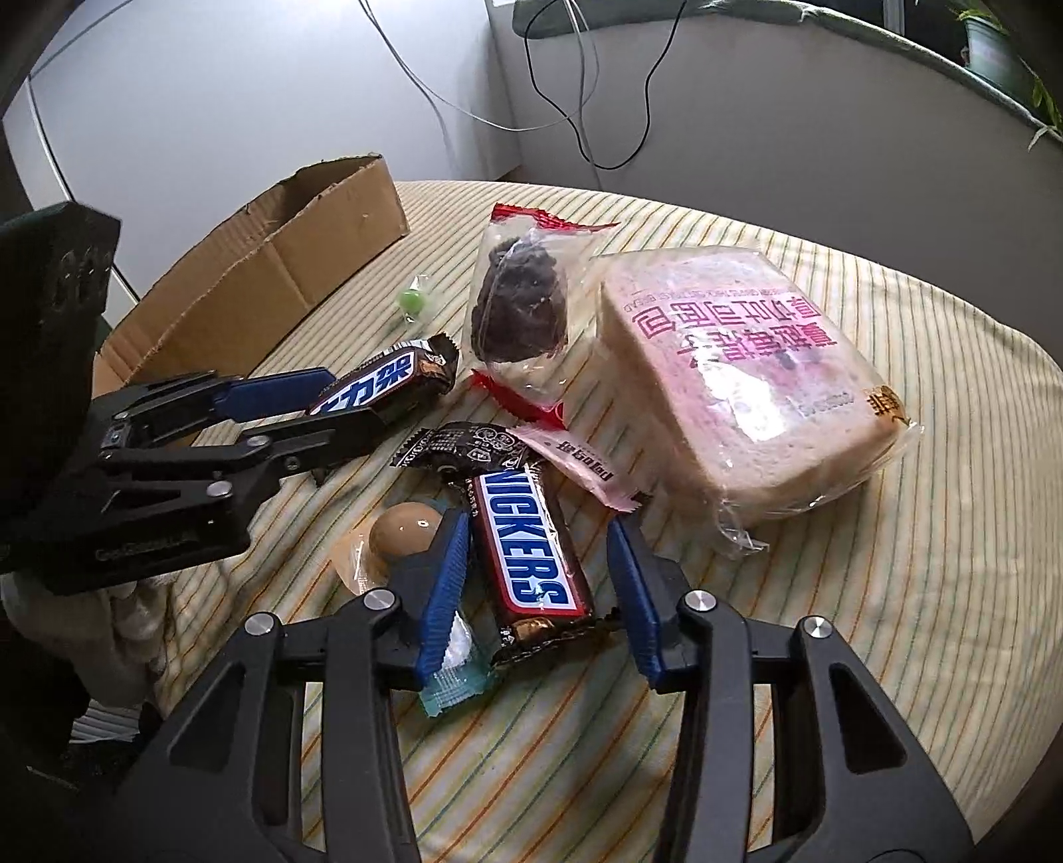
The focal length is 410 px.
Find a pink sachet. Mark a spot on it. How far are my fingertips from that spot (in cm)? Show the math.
Where the fingertips would meet: pixel (537, 532), depth ≈ 12.9 cm
Pink sachet: pixel (585, 465), depth ≈ 12.7 cm
Forward = object depth − fingertip depth = 12.7 − 12.9 = -0.2 cm
Right of the fingertips ≈ 1.5 cm
Down from the fingertips ≈ -2.2 cm
Distance = √(forward² + right² + down²) = √((-0.2)² + 1.5² + (-2.2)²) = 2.7 cm
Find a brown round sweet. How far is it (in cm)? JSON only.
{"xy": [406, 528], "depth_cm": 11.6}
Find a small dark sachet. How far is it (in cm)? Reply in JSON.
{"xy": [466, 452], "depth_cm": 13.3}
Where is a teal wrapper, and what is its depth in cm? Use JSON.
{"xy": [456, 671], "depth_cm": 9.6}
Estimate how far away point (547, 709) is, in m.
0.09
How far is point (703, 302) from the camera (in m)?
0.13
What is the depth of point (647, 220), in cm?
22.3
